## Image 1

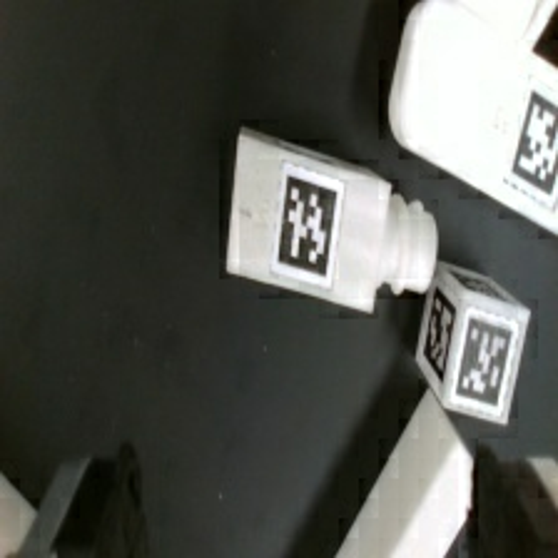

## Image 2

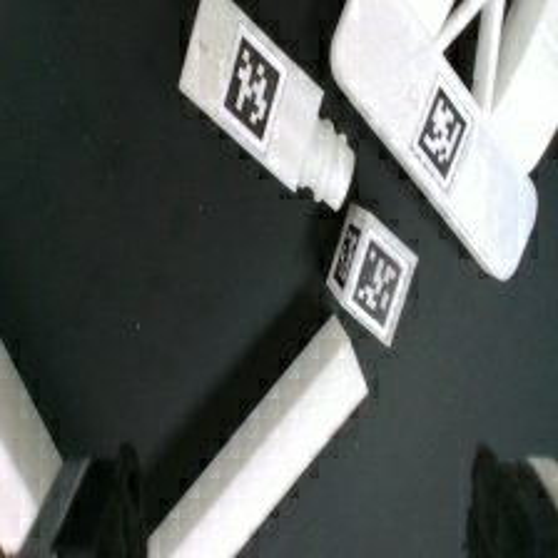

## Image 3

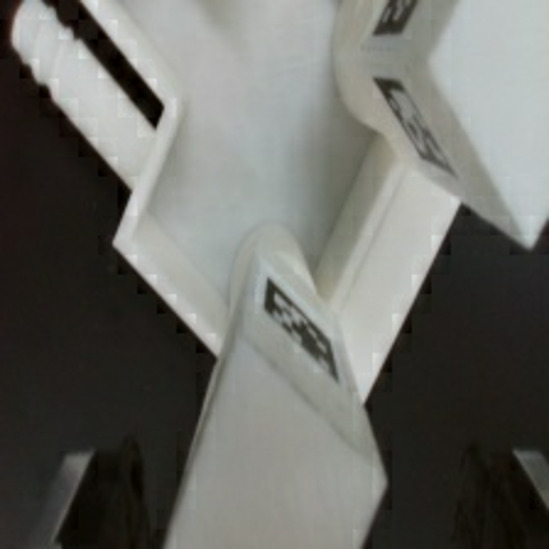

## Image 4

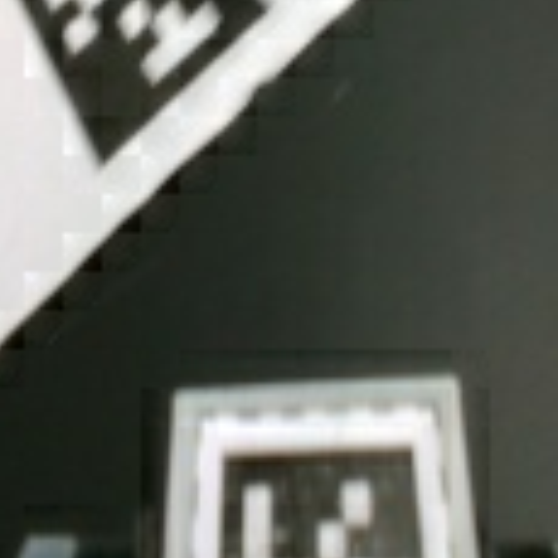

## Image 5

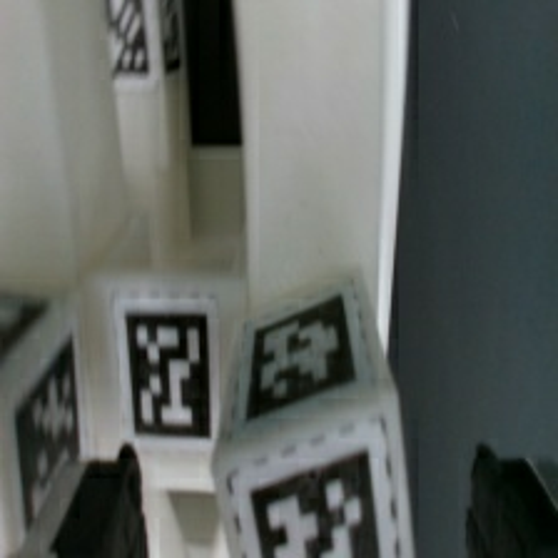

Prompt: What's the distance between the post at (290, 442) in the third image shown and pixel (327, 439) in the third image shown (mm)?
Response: 7 millimeters

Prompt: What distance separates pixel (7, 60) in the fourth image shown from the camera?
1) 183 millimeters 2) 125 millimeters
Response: 1

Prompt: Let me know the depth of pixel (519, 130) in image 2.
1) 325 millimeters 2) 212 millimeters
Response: 2

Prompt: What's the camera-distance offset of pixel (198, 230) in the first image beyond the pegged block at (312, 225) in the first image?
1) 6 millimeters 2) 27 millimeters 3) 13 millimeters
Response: 2

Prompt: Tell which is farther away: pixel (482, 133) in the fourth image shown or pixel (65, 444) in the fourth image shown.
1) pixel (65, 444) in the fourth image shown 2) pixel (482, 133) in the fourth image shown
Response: 2

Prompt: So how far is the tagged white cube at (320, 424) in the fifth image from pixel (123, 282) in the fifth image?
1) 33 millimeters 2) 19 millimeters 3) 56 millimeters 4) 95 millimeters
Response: 3

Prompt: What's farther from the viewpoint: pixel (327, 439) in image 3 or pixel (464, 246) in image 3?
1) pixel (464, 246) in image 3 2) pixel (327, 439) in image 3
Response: 1

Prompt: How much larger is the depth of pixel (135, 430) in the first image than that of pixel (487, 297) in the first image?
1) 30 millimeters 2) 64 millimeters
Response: 1

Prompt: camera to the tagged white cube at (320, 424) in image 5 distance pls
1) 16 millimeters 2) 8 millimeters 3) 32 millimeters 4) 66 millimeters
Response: 4

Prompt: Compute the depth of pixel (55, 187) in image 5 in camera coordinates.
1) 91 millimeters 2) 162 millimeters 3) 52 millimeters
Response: 1

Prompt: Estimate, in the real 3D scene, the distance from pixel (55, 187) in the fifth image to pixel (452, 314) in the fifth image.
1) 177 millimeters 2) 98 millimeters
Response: 1

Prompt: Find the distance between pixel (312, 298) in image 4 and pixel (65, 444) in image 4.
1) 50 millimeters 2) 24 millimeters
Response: 1

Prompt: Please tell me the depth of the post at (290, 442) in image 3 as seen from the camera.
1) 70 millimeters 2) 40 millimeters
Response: 1

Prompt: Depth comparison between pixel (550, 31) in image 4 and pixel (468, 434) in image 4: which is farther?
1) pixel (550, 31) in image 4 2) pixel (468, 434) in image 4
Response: 1

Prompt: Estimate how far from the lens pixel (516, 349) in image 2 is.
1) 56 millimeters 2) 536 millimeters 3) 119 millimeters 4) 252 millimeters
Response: 4

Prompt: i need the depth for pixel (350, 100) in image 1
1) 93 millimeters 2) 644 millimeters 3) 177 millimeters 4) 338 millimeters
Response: 3

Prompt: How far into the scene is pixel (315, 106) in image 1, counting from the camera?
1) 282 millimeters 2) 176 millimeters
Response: 2

